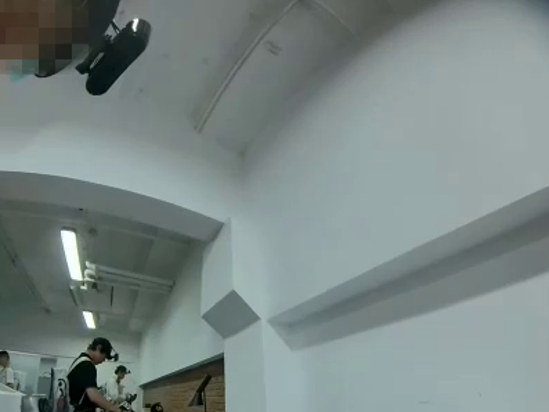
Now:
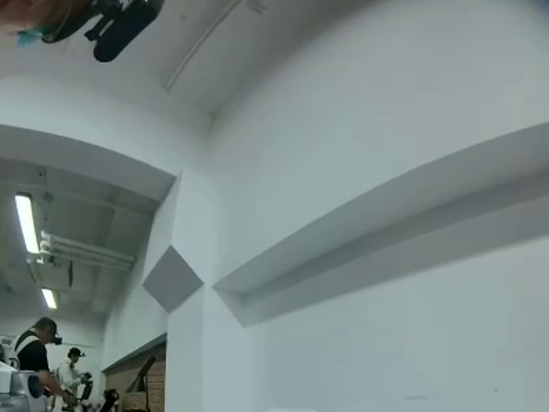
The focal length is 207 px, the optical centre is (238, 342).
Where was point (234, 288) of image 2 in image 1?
[285, 320]
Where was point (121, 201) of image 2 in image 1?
[159, 232]
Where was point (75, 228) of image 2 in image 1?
[115, 257]
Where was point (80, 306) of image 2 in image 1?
[118, 325]
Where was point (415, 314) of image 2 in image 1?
[424, 343]
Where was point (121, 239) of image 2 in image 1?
[158, 265]
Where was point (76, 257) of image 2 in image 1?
[117, 283]
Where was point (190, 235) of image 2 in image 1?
[246, 279]
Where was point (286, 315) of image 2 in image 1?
[329, 342]
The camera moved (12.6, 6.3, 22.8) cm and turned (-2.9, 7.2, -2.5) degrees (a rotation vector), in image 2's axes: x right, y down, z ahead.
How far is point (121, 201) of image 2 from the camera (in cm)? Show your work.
Match in image 1: (159, 232)
Lens distortion: too large to triangulate
Depth by eye ≈ 202.7 cm
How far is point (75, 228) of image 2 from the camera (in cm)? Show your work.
Match in image 1: (115, 257)
Lens distortion: too large to triangulate
Depth by eye ≈ 236.8 cm
